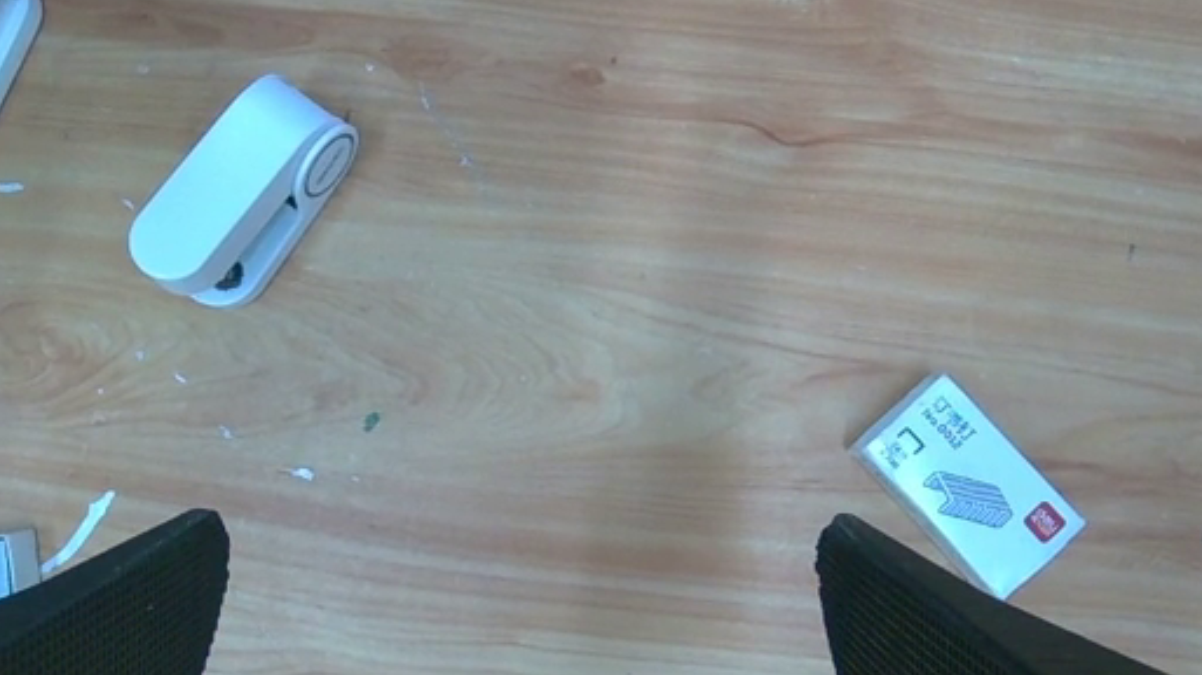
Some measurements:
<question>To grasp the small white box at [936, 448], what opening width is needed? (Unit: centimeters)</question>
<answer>3.1 centimeters</answer>
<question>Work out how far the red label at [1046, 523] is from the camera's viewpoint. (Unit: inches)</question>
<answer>10.3 inches</answer>
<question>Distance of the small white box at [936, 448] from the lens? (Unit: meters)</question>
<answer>0.263 meters</answer>
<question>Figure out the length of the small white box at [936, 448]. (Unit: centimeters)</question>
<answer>5.6 centimeters</answer>
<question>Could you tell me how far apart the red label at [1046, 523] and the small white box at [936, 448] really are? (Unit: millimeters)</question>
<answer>34 millimeters</answer>
